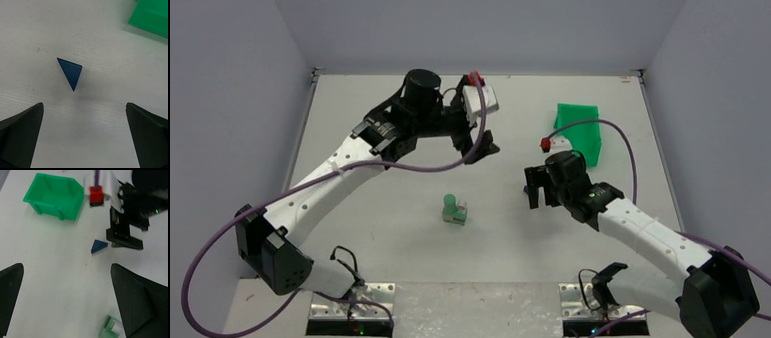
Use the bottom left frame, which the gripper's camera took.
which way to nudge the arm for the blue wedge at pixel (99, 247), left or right Right
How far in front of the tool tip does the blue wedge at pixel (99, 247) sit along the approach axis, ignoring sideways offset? 21.5 cm
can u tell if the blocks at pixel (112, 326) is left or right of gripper Right
